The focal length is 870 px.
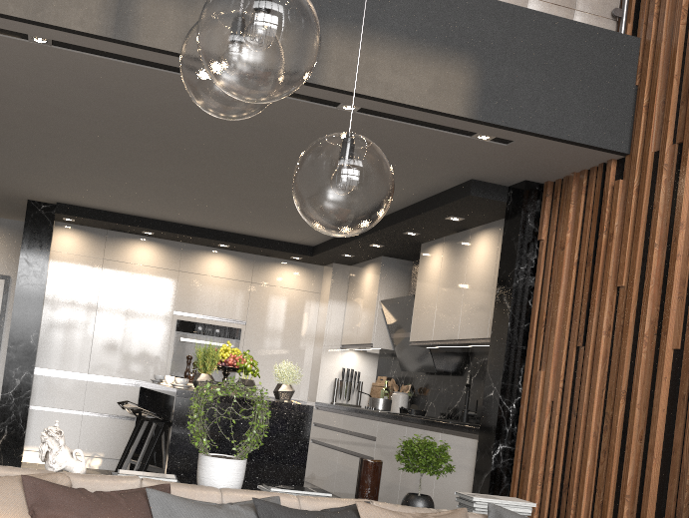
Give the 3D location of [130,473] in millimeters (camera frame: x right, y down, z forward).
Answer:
(-914, 911, 3600)

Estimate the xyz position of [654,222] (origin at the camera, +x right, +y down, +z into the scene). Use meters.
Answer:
(1.47, -0.16, 4.32)

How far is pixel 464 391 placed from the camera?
694cm

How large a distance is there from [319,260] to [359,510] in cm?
551

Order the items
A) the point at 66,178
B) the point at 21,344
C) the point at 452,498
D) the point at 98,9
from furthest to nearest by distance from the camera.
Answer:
the point at 21,344 → the point at 66,178 → the point at 452,498 → the point at 98,9

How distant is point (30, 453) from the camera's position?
7924mm

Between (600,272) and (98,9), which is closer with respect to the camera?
(98,9)

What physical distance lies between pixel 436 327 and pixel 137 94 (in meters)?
3.05

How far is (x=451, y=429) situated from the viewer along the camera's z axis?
570 cm

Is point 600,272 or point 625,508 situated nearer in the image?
point 625,508

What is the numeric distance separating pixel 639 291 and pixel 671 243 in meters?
0.29

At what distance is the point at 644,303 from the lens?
427 cm

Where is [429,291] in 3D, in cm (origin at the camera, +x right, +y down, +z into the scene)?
(66, 26, 689)

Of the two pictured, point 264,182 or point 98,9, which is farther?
point 264,182

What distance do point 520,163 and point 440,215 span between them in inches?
44.7

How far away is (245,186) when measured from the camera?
6345mm

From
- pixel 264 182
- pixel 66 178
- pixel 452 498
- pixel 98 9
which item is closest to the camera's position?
pixel 98 9

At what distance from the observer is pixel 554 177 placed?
17.2 feet

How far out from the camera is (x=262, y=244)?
840 cm

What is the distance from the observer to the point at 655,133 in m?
4.51

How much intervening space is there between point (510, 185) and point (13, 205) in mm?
4967

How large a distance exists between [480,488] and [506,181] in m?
1.85

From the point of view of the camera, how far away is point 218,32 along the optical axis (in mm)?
1635
